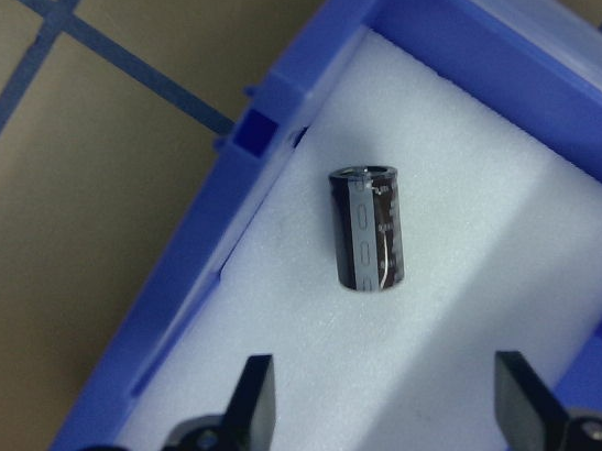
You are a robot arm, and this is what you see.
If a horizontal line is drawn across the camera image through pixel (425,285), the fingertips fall below it.
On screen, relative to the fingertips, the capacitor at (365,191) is higher.
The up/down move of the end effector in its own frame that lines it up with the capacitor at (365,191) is 2 in up.
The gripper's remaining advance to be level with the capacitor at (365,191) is 3 in.
